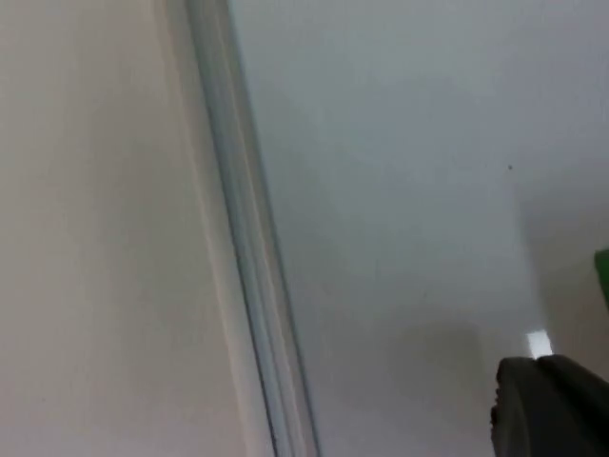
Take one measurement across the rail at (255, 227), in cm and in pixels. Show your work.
Real size: about 1.1 cm
Edge pixels: (231, 232), (271, 224)
Apparent size = sqrt((271 - 231)^2 + (232 - 224)^2) = 41 px
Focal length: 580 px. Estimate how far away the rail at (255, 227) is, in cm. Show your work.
Distance from the camera = focal length * real size / apparent size = 580 * 1.1 / 41 = 15.6 cm
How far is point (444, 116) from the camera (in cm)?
15.3
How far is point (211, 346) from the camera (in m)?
0.15
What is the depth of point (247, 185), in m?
0.15
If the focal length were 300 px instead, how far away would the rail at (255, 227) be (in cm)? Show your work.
Distance from the camera = focal length * real size / apparent size = 300 * 1.1 / 41 = 8.0 cm
